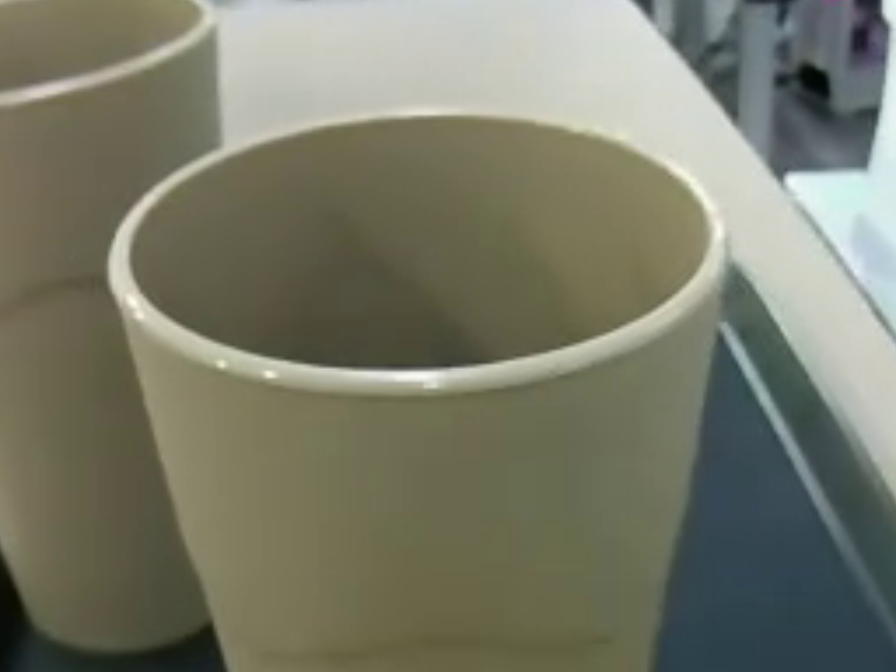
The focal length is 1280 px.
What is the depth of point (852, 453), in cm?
36.1
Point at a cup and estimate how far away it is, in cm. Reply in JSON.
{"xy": [425, 330], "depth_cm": 22.6}
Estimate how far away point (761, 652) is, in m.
0.320
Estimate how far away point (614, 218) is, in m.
0.198
